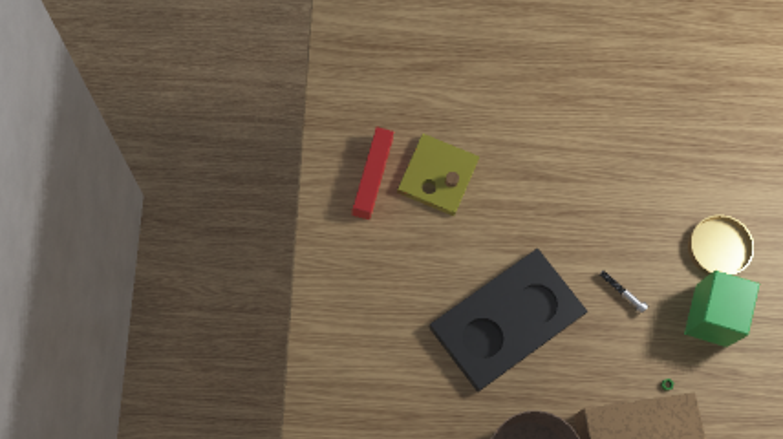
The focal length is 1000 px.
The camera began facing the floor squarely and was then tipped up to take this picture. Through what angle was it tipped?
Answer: 20 degrees.
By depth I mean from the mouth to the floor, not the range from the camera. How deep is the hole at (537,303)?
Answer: 0.6 centimetres.
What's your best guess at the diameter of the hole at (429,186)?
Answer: 1.5 centimetres.
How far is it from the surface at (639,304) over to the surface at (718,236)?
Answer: 10.5 centimetres.
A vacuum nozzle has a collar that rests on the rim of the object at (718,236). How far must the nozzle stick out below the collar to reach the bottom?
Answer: 0.8 centimetres.
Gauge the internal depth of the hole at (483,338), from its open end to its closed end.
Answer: 1.2 centimetres.
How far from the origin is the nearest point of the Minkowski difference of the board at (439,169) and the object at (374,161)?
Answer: 1.7 centimetres.
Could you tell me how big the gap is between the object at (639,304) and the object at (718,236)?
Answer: 6.2 centimetres.
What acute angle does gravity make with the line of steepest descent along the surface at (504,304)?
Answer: 90 degrees.
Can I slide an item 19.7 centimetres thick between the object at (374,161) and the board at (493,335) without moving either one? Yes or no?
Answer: No.
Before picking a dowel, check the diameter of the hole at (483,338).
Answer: 3.7 centimetres.
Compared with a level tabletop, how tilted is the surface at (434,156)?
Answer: 0 degrees.
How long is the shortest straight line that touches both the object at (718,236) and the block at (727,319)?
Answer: 1.2 centimetres.
